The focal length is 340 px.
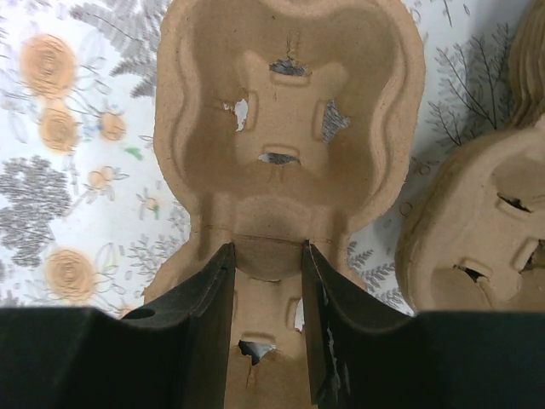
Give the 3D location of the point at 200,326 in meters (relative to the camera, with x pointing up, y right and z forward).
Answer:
(-0.027, -0.016, 0.076)

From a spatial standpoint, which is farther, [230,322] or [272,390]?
[272,390]

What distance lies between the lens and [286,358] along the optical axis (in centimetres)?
20.0

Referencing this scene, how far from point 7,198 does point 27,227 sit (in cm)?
2.5

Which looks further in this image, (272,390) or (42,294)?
(42,294)

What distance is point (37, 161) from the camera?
9.23 inches

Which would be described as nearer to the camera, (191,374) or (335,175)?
(191,374)

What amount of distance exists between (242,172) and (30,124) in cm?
17.1

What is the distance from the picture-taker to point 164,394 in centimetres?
6.0

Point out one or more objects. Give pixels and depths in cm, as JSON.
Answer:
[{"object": "moulded-pulp carrier", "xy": [285, 128], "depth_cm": 17.6}]

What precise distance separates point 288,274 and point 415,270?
0.187 feet

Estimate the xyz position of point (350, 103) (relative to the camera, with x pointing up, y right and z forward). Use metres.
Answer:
(0.049, 0.036, 0.156)

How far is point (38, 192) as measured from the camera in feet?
0.783

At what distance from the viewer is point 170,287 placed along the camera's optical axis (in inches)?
5.79

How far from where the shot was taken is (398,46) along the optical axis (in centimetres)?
12.6

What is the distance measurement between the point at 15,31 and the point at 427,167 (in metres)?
0.281

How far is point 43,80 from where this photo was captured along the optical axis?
0.223 m

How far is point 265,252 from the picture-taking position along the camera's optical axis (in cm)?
14.8
